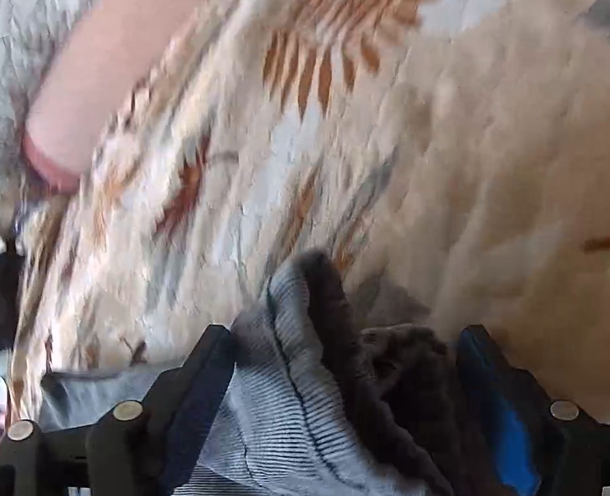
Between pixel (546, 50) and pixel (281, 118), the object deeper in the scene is pixel (281, 118).
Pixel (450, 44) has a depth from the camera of 15.6 centimetres.
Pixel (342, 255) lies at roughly 16.9 centimetres from the camera.
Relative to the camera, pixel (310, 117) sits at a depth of 21.5 centimetres.
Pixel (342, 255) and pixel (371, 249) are 1.5 centimetres apart.
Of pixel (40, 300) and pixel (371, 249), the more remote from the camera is pixel (40, 300).
